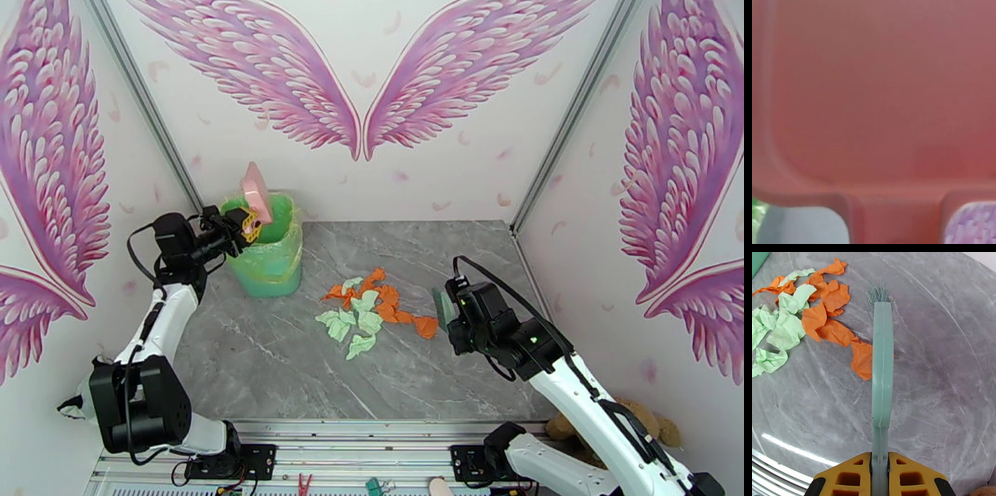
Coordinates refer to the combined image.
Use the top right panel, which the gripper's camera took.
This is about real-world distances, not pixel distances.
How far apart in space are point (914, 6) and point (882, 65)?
0.031m

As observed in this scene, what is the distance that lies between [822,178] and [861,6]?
75mm

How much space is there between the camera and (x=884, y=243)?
0.224ft

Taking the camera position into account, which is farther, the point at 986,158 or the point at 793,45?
the point at 793,45

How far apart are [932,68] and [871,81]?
24 millimetres

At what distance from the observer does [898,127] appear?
11.5 centimetres

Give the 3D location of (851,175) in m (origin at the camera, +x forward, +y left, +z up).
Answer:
(0.115, 0.009, -0.020)

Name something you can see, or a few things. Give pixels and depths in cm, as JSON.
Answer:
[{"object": "pink dustpan", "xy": [911, 63], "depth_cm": 12.0}]

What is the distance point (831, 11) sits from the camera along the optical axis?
0.431ft

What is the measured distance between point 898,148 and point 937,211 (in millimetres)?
48

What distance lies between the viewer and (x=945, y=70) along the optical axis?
0.384 ft

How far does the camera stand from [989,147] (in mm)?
107

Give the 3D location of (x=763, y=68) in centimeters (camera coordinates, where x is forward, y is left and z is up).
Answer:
(12.8, 4.9, 2.4)

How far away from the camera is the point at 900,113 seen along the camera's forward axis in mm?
116

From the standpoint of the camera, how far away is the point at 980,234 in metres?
0.881

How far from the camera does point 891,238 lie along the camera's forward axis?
68 mm

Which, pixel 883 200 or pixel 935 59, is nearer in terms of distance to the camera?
pixel 883 200

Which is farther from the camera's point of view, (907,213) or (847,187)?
(847,187)
